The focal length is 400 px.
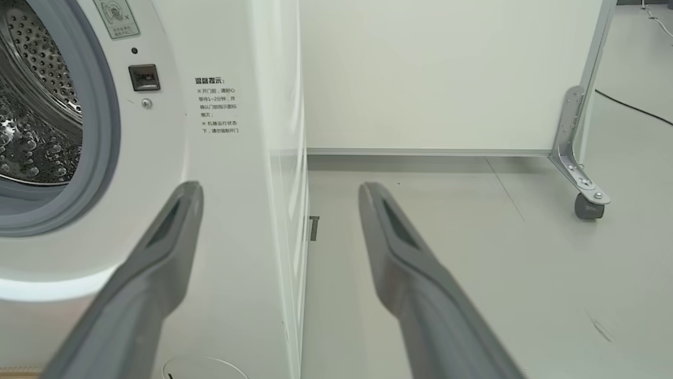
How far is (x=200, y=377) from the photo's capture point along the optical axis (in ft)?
1.56

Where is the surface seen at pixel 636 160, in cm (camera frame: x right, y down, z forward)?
(74.4, -7.6, 112.4)

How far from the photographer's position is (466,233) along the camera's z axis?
0.88 metres

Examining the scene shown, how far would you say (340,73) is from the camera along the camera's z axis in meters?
0.89

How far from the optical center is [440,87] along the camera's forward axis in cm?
90.6

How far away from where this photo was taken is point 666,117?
52.34 inches

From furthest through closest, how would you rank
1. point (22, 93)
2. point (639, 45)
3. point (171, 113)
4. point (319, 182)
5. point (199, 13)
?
point (639, 45), point (319, 182), point (22, 93), point (171, 113), point (199, 13)

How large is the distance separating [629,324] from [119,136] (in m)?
0.78

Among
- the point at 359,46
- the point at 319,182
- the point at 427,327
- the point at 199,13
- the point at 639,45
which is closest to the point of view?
the point at 427,327

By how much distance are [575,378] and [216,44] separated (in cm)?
64.7

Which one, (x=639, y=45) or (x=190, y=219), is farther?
(x=639, y=45)

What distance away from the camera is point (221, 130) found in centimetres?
28.9

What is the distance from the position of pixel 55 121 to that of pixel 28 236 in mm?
377

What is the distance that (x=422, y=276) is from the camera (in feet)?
0.27

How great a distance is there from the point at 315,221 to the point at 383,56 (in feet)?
1.25

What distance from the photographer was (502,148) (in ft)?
3.29

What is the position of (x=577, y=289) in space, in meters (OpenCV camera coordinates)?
(0.399, 0.165, 0.759)

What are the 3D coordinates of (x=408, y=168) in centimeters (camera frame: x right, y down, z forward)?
(18.1, -5.5, 108.2)

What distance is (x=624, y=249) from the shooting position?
84.3cm

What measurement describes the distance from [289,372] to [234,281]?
0.15 meters

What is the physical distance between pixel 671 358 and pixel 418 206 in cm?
46.0

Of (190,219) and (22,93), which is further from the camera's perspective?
(22,93)
